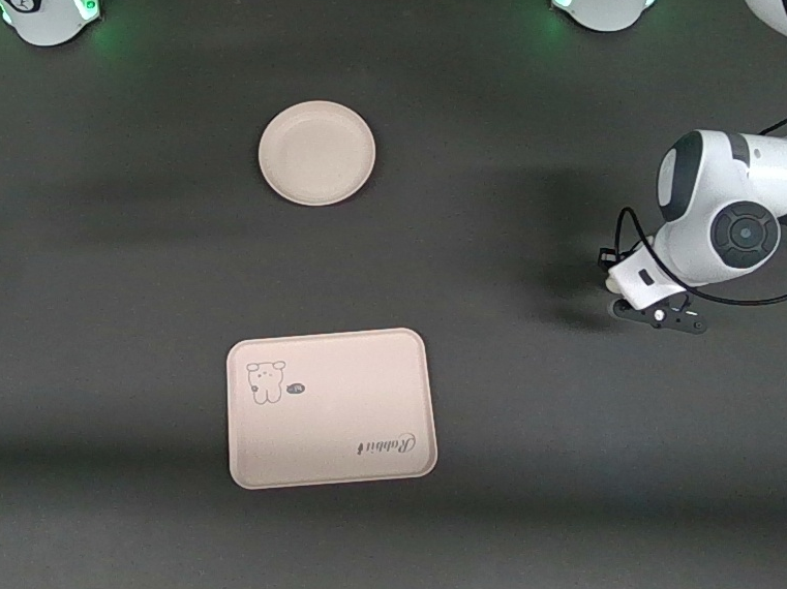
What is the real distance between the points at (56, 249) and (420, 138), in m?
0.65
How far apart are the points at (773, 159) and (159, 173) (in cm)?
87.9
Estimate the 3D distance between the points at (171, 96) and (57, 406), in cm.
56.3
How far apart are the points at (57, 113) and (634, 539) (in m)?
1.15
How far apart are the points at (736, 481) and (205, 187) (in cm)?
91.4
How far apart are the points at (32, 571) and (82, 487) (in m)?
0.13
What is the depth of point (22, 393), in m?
1.04
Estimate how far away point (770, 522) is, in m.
0.93
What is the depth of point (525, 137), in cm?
115.8
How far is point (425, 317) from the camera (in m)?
1.06
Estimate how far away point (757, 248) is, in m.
0.69
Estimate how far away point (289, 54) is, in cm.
123.0
